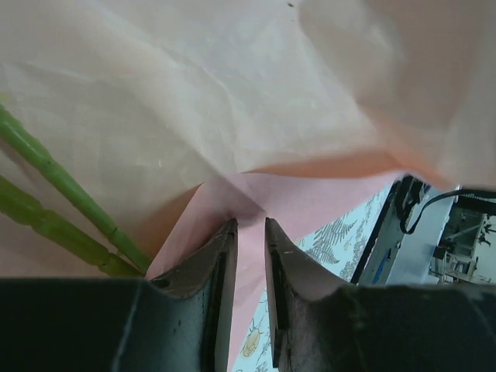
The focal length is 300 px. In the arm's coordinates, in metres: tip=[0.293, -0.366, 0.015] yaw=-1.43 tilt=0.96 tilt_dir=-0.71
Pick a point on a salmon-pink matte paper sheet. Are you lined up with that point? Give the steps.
Salmon-pink matte paper sheet: pixel (304, 204)
Where the gripper would land if lowered straight down: (237, 222)
Gap right in the picture ≈ 0.062 m
Gap up in the picture ≈ -0.007 m (measured in the arm's xy plane; from this camera angle, the point appears above the landing spot)
Picture right, in the arm's axes = (cos(yaw), sin(yaw)) = (cos(-1.43), sin(-1.43)) = (0.140, -0.990)
Picture up, in the arm's axes = (-sin(yaw), cos(yaw)) = (0.990, 0.140)
Move = gap right × picture right + gap up × picture up = 0.062 × (0.140, -0.990) + (-0.007) × (0.990, 0.140) = (0.002, -0.062) m
New position = tip + move = (0.293, -0.366) + (0.002, -0.062) = (0.295, -0.428) m
Distance to move = √(0.002² + (-0.062)²) = 0.062 m
Lined up (within 0.02 m)? 0.062 ≥ 0.02, so no
